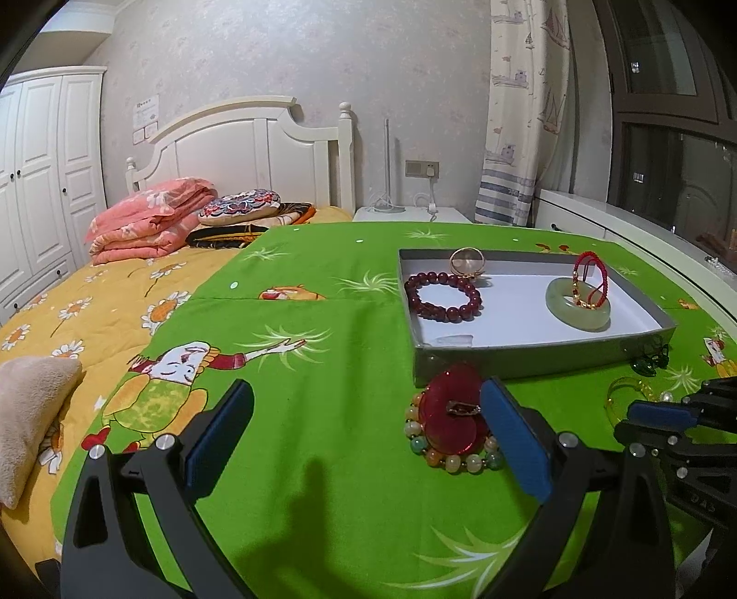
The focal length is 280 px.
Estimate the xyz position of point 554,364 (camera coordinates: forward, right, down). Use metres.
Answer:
(0.171, 0.135, 0.044)

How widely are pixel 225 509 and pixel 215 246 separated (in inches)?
44.63

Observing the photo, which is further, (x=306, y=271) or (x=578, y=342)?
(x=306, y=271)

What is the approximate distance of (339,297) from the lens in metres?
0.28

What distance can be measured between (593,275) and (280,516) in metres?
0.44

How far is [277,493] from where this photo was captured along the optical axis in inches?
4.60

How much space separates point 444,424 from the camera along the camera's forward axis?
132mm

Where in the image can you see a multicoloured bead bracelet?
(461,461)

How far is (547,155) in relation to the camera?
0.78 m

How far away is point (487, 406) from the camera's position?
0.343 ft

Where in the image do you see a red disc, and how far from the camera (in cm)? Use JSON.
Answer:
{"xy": [446, 419], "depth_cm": 13.3}

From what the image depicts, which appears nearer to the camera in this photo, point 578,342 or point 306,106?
point 578,342

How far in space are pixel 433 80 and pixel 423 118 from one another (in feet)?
0.76

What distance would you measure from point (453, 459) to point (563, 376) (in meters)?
0.12

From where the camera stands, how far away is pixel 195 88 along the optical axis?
42.41 inches

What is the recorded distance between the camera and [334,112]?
1201 mm

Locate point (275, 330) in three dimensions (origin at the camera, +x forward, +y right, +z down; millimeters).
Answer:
(239, -81, 23)

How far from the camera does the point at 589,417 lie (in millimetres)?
138

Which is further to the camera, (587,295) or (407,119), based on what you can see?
(407,119)
